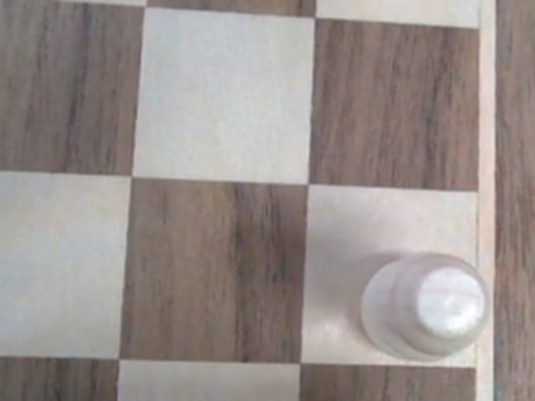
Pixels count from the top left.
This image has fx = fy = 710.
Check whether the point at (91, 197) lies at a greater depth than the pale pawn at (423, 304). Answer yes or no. yes
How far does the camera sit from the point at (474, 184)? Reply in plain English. Roughly 0.122 m from the viewpoint.
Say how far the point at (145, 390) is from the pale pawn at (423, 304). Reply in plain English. They're about 0.058 m apart.
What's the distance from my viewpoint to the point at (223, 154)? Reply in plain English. Roughly 0.125 m.
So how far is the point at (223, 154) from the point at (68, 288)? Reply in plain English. Approximately 0.034 m.
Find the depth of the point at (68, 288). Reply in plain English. About 0.122 m from the camera.
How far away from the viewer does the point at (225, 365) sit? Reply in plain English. The point at (225, 365) sits about 0.118 m away.
